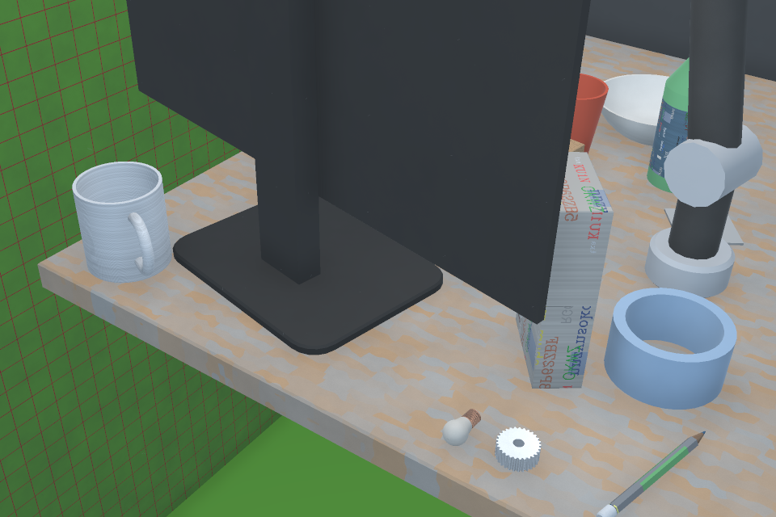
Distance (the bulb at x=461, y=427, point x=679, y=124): 458 mm
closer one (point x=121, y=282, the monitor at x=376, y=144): The monitor at x=376, y=144
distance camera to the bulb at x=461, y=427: 678 mm
